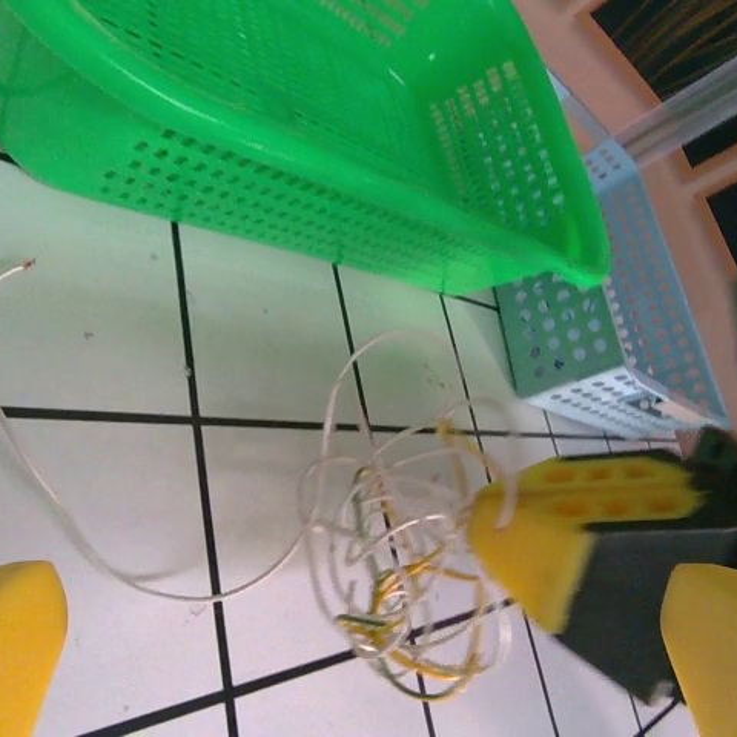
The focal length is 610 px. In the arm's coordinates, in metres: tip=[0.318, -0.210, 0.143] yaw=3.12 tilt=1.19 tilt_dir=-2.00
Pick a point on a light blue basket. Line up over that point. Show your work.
Light blue basket: at (610, 356)
Spot straight below the gripper: (37, 663)
Error right in the image ≈ 0.271 m
Error up in the image ≈ 0.190 m
Image right, in the arm's axes = (cos(yaw), sin(yaw)) = (cos(3.12), sin(3.12)) = (-1.000, 0.022)
Image up, in the arm's axes = (-sin(yaw), cos(yaw)) = (-0.022, -1.000)
Move = error right × image right + error up × image up = 0.271 × (-1.000, 0.022) + 0.190 × (-0.022, -1.000) = (-0.275, -0.184) m
Goal = tip + move = (0.318, -0.210) + (-0.275, -0.184) = (0.043, -0.394) m
Distance to move = √((-0.275)² + (-0.184)²) = 0.331 m
Lined up to begin with (within 0.02 m)? 0.331 ≥ 0.02, so no
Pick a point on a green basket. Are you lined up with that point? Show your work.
Green basket: at (389, 137)
Spot straight below the gripper: (37, 663)
Error right in the image ≈ 0.143 m
Error up in the image ≈ 0.350 m
Image right, in the arm's axes = (cos(yaw), sin(yaw)) = (cos(3.12), sin(3.12)) = (-1.000, 0.022)
Image up, in the arm's axes = (-sin(yaw), cos(yaw)) = (-0.022, -1.000)
Move = error right × image right + error up × image up = 0.143 × (-1.000, 0.022) + 0.350 × (-0.022, -1.000) = (-0.151, -0.347) m
Goal = tip + move = (0.318, -0.210) + (-0.151, -0.347) = (0.167, -0.557) m
Distance to move = √((-0.151)² + (-0.347)²) = 0.378 m
Lined up (within 0.02 m)? 0.378 ≥ 0.02, so no
